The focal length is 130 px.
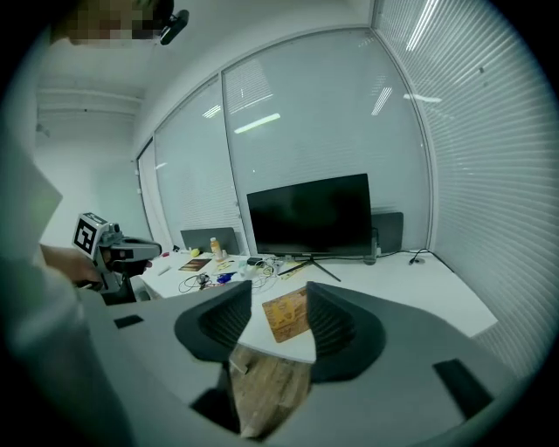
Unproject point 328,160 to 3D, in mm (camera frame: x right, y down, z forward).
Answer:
(274, -341, 677)

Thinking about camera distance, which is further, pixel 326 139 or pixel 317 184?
pixel 326 139

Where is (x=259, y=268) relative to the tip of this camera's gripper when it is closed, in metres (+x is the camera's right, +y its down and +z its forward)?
(-0.116, 0.240, 0.678)

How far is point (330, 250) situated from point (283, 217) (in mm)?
282

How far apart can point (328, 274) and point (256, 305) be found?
376 millimetres

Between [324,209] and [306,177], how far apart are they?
0.875 feet

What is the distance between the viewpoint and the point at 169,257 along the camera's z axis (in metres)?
1.158

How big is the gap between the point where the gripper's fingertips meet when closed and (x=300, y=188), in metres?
0.543

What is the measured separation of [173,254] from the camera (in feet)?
4.082

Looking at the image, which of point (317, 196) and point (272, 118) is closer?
point (317, 196)

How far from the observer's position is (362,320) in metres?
0.048

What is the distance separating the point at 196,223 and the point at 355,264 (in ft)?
4.434

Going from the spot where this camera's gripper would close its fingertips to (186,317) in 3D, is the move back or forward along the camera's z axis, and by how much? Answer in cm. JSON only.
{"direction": "back", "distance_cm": 6.8}

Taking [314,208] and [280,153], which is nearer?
[314,208]

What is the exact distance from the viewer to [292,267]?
747 mm

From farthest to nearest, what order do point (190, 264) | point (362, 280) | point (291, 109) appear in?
point (190, 264)
point (291, 109)
point (362, 280)

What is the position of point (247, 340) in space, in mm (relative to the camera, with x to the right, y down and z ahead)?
(-108, 402, 349)

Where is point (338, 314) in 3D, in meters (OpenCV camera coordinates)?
(0.034, 0.054, 0.063)

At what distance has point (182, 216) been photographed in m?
1.226

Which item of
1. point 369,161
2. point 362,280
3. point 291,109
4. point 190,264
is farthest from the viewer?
point 190,264

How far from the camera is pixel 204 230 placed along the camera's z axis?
108.8 cm

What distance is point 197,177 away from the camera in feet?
3.381

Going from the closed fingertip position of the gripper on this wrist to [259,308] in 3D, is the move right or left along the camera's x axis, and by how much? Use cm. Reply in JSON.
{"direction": "left", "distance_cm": 7.6}

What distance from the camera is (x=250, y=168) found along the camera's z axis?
84.5cm

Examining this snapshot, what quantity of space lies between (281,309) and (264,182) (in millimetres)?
712

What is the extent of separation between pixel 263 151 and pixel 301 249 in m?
0.643

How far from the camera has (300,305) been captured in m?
0.470
